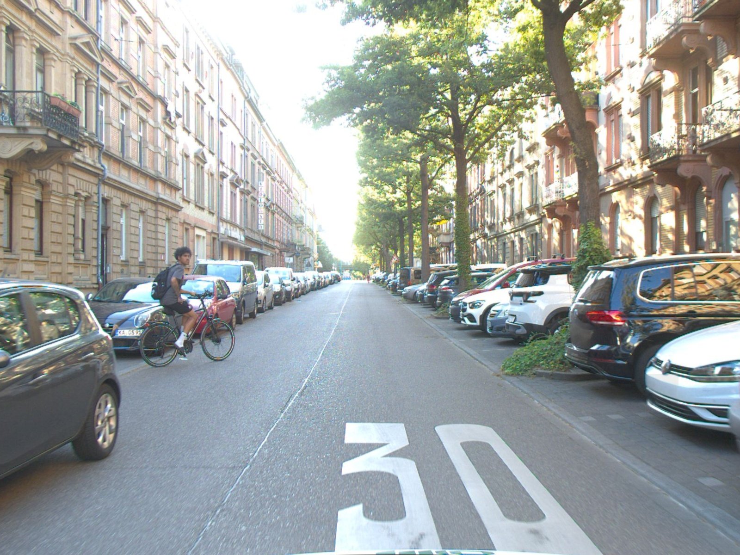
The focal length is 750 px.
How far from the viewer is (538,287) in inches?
533

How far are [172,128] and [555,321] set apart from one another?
90.3 ft

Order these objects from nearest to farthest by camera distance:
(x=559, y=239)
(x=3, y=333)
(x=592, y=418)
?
(x=3, y=333)
(x=592, y=418)
(x=559, y=239)

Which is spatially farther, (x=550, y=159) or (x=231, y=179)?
(x=231, y=179)

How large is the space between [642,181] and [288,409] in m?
22.2

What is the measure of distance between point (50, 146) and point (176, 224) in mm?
16661

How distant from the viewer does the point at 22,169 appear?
818 inches

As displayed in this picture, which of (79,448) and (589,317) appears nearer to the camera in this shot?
(79,448)

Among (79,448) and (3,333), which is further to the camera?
(79,448)

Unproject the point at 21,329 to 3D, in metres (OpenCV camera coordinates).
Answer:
(-2.52, 0.36, 5.50)

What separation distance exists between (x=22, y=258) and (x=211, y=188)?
27139mm

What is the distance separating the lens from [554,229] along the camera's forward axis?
4006 cm

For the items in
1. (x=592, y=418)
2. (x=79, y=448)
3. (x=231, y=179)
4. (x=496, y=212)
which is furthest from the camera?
(x=496, y=212)

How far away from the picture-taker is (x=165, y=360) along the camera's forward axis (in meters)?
12.8

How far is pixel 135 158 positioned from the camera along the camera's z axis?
3116 cm

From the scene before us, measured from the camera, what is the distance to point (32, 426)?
5.12 metres

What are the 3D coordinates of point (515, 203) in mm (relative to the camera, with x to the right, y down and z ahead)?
(9963, -4828, 50701)

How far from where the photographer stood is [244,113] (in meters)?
60.1

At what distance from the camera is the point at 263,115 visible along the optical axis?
7382 centimetres

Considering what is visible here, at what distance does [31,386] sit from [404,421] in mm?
3949

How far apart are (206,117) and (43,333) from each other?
4161 centimetres

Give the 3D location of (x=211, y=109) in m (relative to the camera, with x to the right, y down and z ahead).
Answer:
(-9.89, -9.95, 46.87)

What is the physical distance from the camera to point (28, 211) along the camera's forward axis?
21170 millimetres
